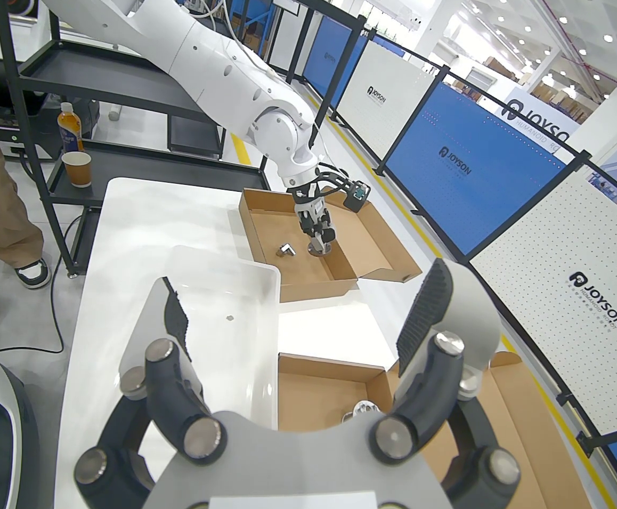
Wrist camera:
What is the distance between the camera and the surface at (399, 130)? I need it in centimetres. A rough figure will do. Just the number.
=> 213
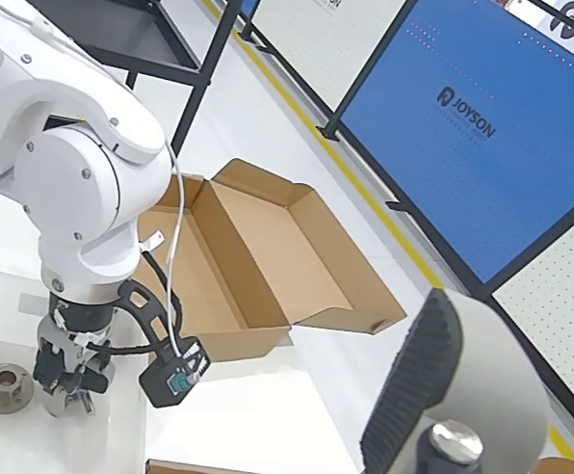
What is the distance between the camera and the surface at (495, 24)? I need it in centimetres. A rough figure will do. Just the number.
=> 196
